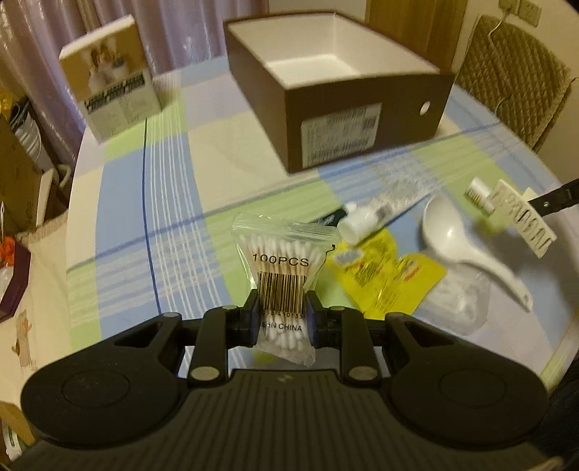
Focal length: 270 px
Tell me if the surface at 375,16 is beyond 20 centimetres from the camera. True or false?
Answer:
True.
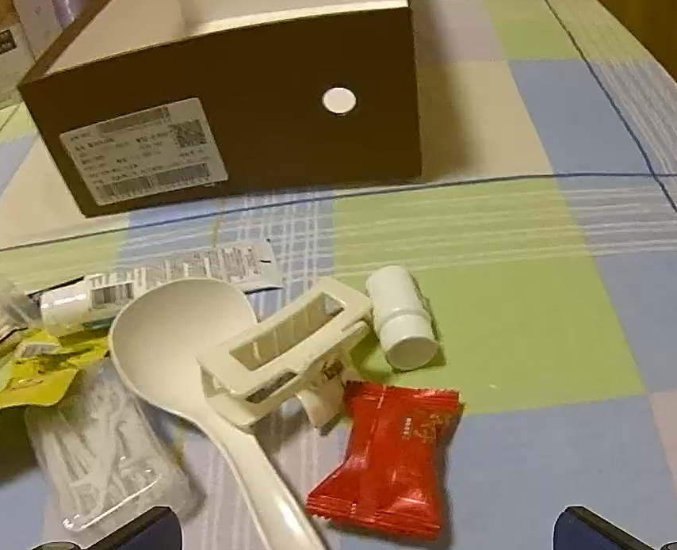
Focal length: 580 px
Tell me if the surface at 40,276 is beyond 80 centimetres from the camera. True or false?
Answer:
False.
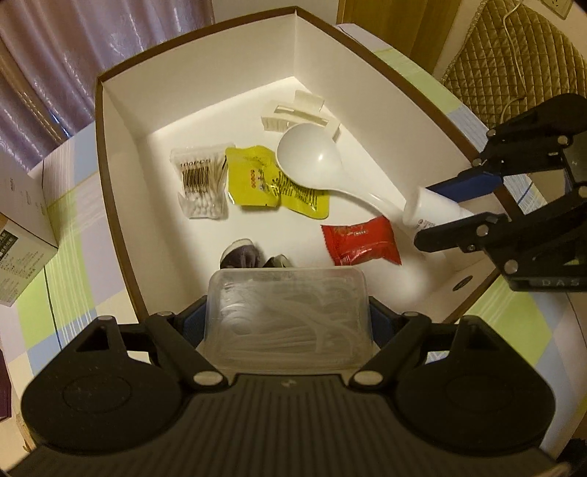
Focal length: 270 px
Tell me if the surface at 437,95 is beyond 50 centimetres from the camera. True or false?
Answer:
False.
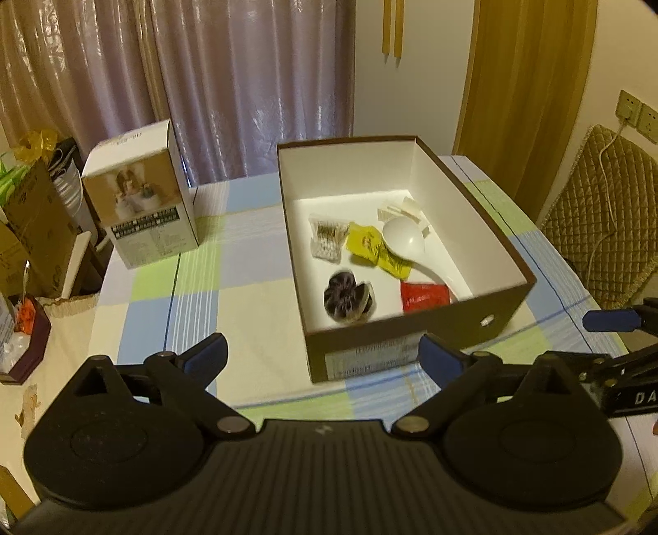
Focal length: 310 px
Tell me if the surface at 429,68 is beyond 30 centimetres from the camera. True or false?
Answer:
True.
